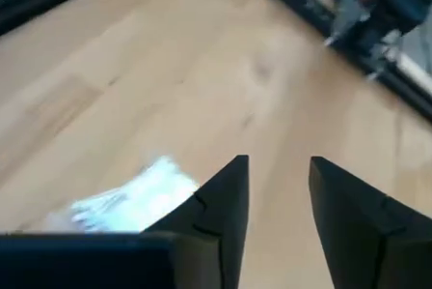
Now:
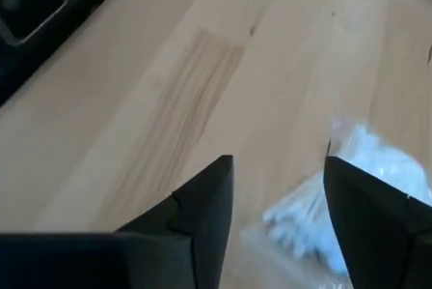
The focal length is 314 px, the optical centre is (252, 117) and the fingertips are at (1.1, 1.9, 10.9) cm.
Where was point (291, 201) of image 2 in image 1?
[95, 197]
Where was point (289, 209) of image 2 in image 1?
[90, 202]
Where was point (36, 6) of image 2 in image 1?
out of view
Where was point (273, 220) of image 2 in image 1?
[79, 208]
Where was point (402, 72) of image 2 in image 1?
[219, 130]
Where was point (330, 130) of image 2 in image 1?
[144, 158]
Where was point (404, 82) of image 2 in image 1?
[218, 136]
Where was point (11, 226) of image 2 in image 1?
out of view
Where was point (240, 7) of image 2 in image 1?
[109, 63]
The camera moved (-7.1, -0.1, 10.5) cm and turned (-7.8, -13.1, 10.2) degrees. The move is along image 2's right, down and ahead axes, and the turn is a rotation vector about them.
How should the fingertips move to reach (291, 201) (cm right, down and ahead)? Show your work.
Same point in image 1: (95, 197)
Lens distortion: small
With the camera's turn undone = (95, 197) rotated by (7.8, 13.1, -10.2) degrees = (190, 166)
Shift in x = 190 − 291 = -101 px
Pixels from centre = 190 − 252 = -62 px
Depth = (focal length × move right − pixels from centre × move ahead) / shift = (314 × (-7.1) − (-62) × 10.5) / (-101) = (-2229.4 − (-651)) / (-101) = -1578.4 / (-101) = 15.6 cm
Right of the camera = (x − centre x) × depth / focal length = (291 − 252) × 15.6 / 314 = 1.9 cm
Down from the camera = (y − centre y) × depth / focal length = (201 − 117) × 15.6 / 314 = 4.2 cm
From the fingertips = (right, down, depth) − fingertips = (1.9, 4.2, 15.6) − (1.1, 1.9, 10.9) = (0.8, 2.3, 4.7) cm
Would the fingertips close on that exact spot? no
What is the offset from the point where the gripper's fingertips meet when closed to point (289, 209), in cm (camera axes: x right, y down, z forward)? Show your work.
Same point in image 1: (90, 202)
Lens distortion: small
With the camera's turn undone = (90, 202) rotated by (7.8, 13.1, -10.2) degrees = (187, 171)
Shift in x = 187 − 289 = -102 px
Pixels from centre = 187 − 252 = -65 px
Depth = (focal length × move right − pixels from centre × move ahead) / shift = (314 × (-7.1) − (-65) × 10.5) / (-102) = (-2229.4 − (-682.5)) / (-102) = -1546.9 / (-102) = 15.2 cm
Right of the camera = (x − centre x) × depth / focal length = (289 − 252) × 15.2 / 314 = 1.8 cm
Down from the camera = (y − centre y) × depth / focal length = (209 − 117) × 15.2 / 314 = 4.5 cm
From the fingertips = (right, down, depth) − fingertips = (1.8, 4.5, 15.2) − (1.1, 1.9, 10.9) = (0.7, 2.6, 4.3) cm
Would the fingertips close on that exact spot? no
